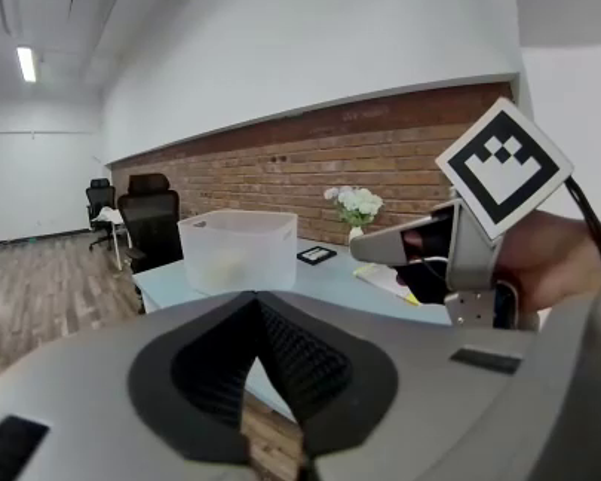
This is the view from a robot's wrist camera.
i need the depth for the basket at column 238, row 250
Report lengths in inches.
about 23.2 in
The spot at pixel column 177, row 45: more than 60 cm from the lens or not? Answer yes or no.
yes
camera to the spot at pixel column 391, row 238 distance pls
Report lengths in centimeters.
about 19.2 cm
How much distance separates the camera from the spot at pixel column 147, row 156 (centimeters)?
about 211.2 cm
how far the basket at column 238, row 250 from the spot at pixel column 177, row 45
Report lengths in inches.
about 74.1 in
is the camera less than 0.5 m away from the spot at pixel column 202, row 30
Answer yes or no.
no
